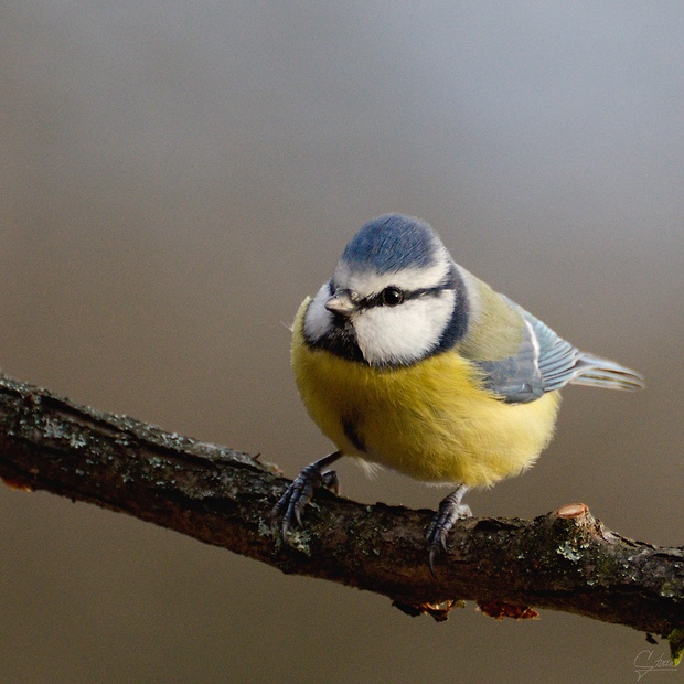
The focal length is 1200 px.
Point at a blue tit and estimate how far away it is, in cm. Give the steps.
Position in the image: (427, 370)
Endpoints: (298, 317), (642, 386)
Apparent span = √((642 − 298)² + (386 − 317)²) = 351 px
Physical span ≈ 7.4 cm
Distance = focal length × physical span / apparent span = 1200 × 7.4 / 351 = 25.3 cm
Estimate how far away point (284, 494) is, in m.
0.251
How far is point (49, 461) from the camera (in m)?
0.253
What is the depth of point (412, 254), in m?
0.246
